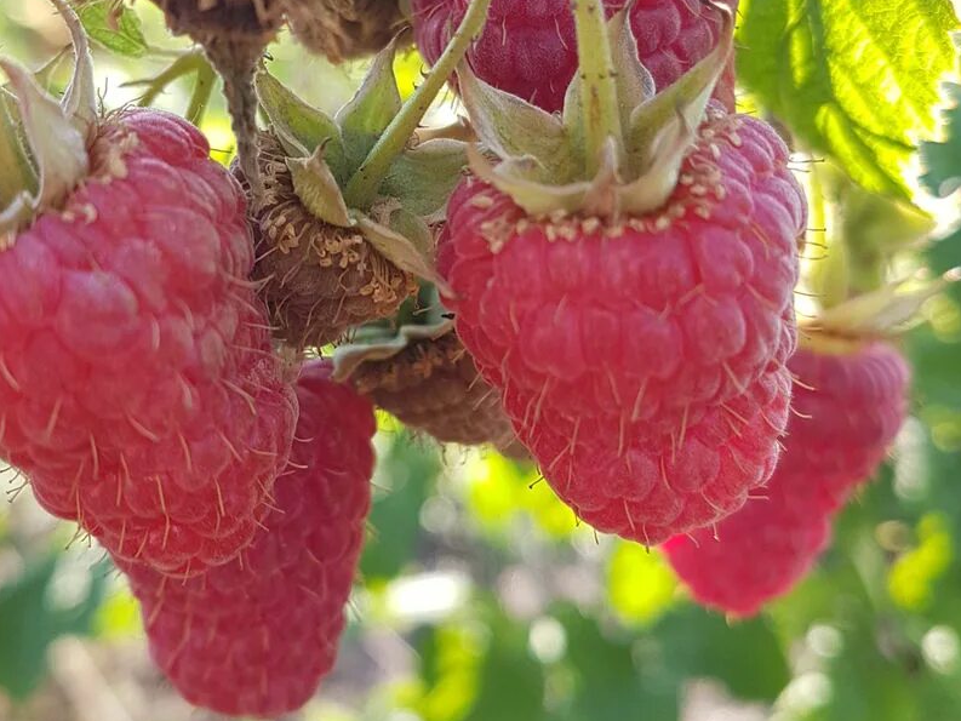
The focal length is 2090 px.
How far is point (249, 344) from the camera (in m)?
0.11
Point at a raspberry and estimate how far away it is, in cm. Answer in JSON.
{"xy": [104, 348], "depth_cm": 10.4}
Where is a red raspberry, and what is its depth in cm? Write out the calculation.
Pixel: (644, 332)
Opposite edges: (596, 527), (715, 115)
Size in the image = sqrt((715 - 596)^2 + (527 - 115)^2) = 429 px
Real size ≈ 2.2 cm
Depth = focal length * real size / size in the image = 2090 * 2.2 / 429 = 10.7 cm
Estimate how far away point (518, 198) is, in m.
0.11
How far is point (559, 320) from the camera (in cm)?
10.6
